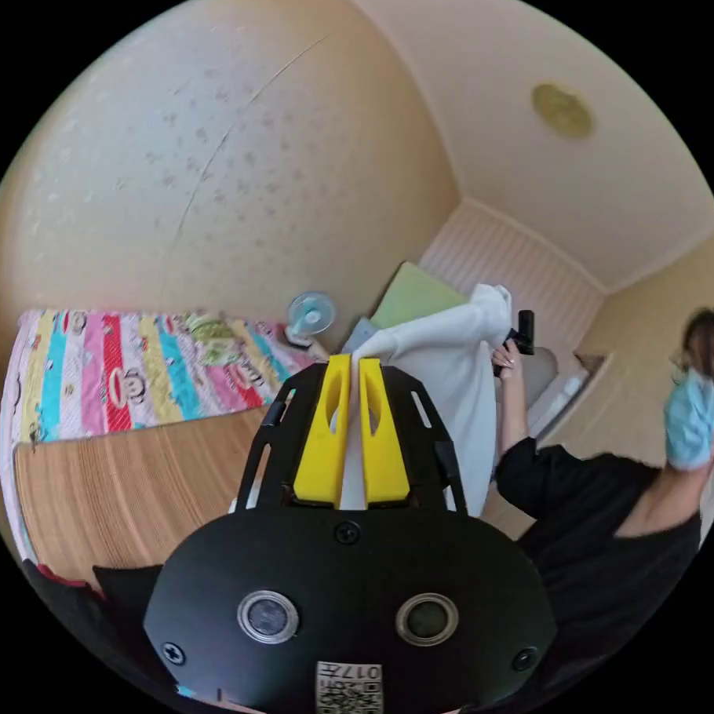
Q1. Report the depth value at the spot at pixel x=532, y=303. Measure in metres. Just the number.
A1. 1.89

Q2. Report the depth value at the spot at pixel x=413, y=222. Measure in metres. Just the number.
A2. 1.92

Q3. Report the depth value at the spot at pixel x=471, y=187. Measure in metres. Just the number.
A3. 1.83

Q4. Report the depth value at the spot at pixel x=268, y=338. Measure in metres. Just the number.
A4. 1.44

Q5. Report the depth value at the spot at pixel x=278, y=223. Measure in metres. Just the number.
A5. 1.11

Q6. Report the depth value at the spot at pixel x=267, y=350. Measure in metres. Just the number.
A6. 1.33

Q7. Checking: how far is the spot at pixel x=358, y=330 from my camera right now, in metres? Just the number.
A7. 2.42

Q8. The spot at pixel x=413, y=222 and the spot at pixel x=358, y=330: distance, in metres? Just the number.
A8. 1.28

